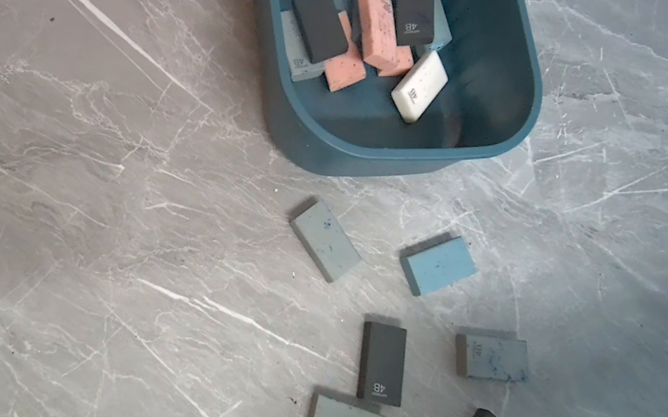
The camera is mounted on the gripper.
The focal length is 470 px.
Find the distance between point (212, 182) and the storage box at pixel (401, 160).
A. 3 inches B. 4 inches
B
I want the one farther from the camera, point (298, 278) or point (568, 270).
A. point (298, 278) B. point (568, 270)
B
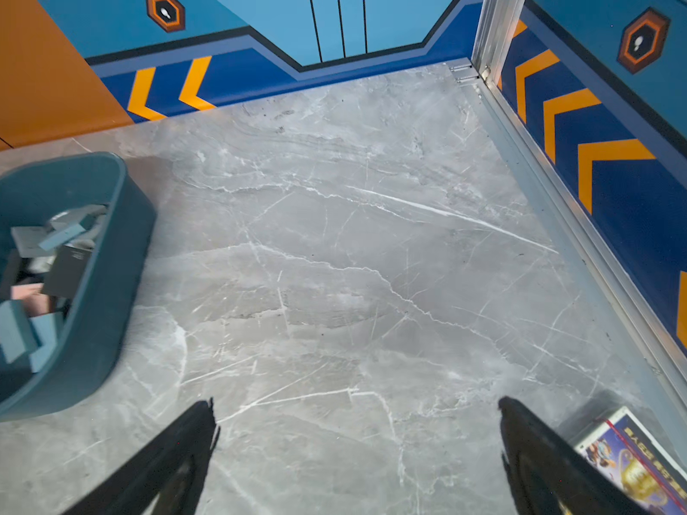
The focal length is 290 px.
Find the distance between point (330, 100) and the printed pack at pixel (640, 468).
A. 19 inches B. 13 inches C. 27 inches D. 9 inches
A
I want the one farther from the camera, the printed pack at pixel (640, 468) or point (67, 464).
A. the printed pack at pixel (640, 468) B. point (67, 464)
B
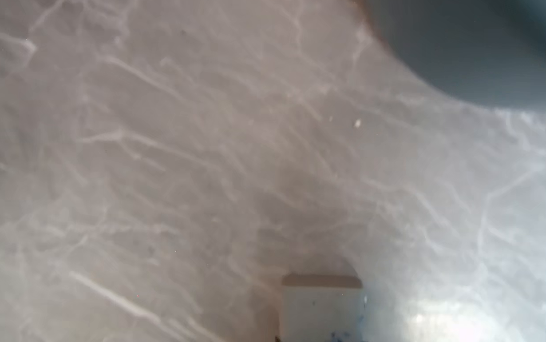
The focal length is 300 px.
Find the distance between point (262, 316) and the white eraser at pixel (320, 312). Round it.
1 inch
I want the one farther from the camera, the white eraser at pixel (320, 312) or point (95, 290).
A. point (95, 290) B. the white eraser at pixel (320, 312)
A
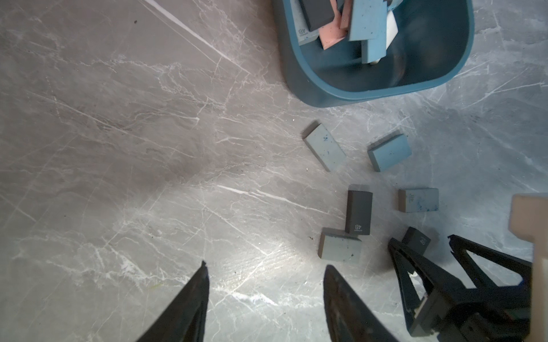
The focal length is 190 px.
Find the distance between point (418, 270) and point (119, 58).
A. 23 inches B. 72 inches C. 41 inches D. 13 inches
D
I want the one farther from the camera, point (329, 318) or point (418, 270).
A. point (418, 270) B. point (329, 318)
A
